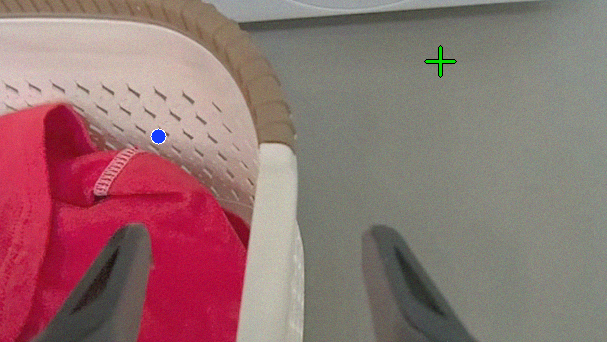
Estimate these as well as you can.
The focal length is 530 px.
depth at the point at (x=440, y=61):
27 cm.
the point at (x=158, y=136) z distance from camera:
20 cm.
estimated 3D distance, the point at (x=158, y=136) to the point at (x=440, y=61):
14 cm.
